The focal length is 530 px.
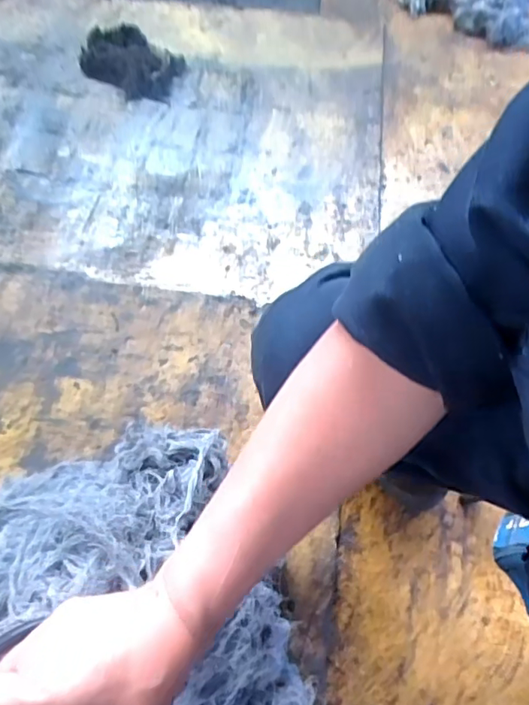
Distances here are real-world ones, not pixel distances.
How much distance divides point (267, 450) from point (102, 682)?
14.4cm

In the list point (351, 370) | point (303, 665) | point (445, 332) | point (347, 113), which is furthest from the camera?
point (347, 113)

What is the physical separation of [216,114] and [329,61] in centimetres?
41.9

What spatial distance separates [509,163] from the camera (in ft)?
0.717

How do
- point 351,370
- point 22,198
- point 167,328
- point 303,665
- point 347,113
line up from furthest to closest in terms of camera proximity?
point 347,113
point 22,198
point 167,328
point 303,665
point 351,370

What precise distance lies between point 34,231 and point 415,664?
3.203 ft

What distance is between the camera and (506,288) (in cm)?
23.2

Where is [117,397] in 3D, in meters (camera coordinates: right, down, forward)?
(-0.236, 0.072, 0.846)

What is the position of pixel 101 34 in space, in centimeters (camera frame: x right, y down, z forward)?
(-42.9, -83.7, 138.9)

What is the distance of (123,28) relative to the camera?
135.7 cm

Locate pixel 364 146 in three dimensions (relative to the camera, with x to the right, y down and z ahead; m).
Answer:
(0.217, -0.446, 1.140)

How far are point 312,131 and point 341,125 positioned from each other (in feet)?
0.225

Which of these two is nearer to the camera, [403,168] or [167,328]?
[167,328]

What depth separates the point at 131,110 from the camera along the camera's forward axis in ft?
4.043

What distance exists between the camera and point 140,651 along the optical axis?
277 millimetres

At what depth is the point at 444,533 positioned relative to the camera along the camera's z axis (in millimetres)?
735

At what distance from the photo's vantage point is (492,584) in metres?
0.706

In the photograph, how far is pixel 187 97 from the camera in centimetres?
126.8

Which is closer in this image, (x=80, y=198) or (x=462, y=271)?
(x=462, y=271)

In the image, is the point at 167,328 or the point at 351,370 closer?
the point at 351,370

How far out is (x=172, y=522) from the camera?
2.001 feet

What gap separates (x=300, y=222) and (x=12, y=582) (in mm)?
762

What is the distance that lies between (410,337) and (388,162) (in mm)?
973
